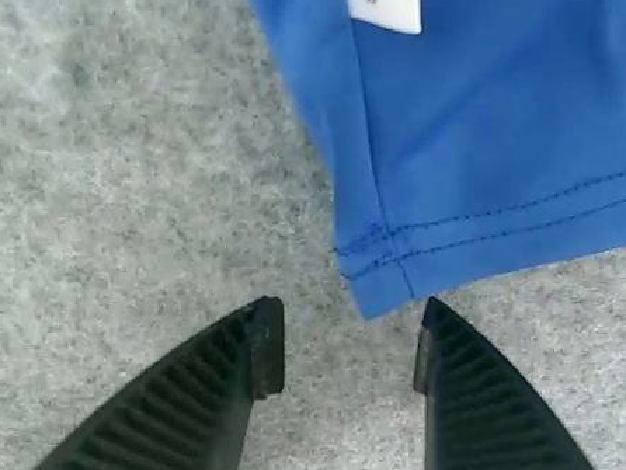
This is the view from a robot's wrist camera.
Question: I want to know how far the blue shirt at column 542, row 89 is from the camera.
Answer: 5.1 inches

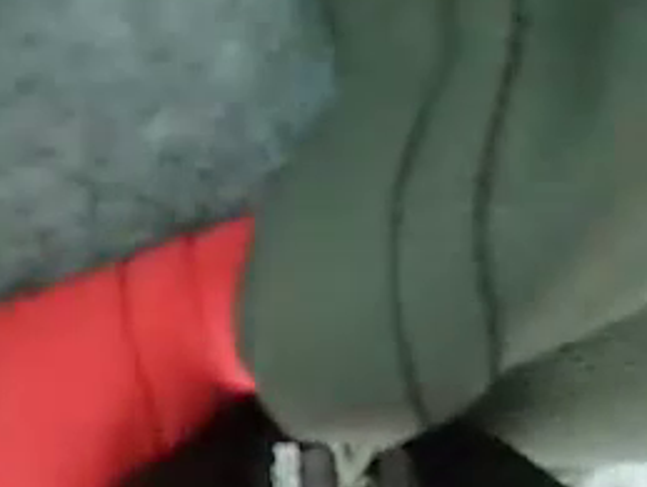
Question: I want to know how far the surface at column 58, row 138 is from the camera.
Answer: 4.6 inches

